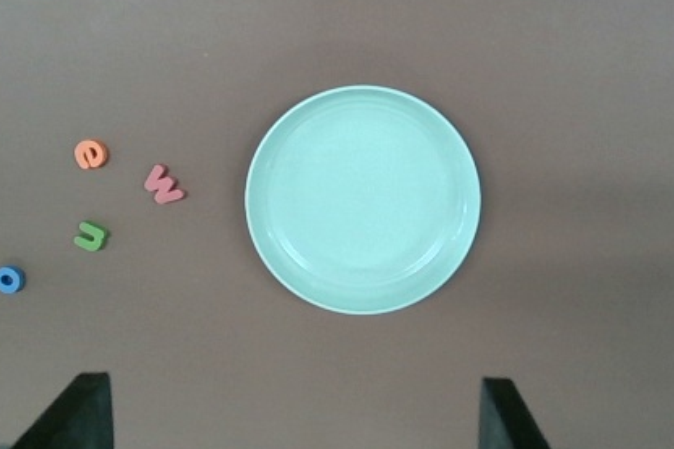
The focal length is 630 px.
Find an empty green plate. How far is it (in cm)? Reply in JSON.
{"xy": [362, 200], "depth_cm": 54.9}
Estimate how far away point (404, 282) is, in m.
0.554
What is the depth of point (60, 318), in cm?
58.6
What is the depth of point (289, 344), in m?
0.582
